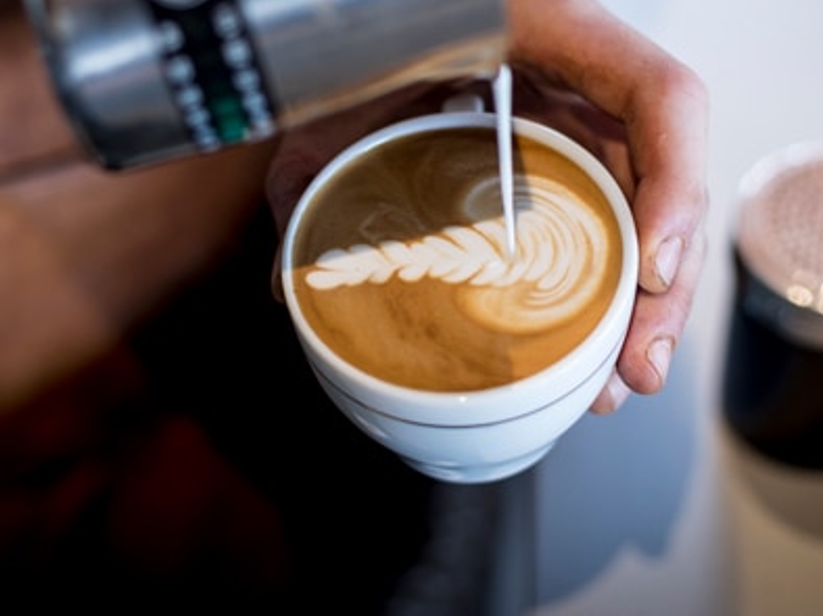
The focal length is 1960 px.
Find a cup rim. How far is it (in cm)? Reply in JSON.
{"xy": [510, 391], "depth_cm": 51.0}
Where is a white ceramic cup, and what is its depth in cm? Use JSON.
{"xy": [491, 410], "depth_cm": 51.1}
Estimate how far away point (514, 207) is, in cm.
57.3
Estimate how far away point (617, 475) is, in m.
0.63
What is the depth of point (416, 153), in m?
0.59
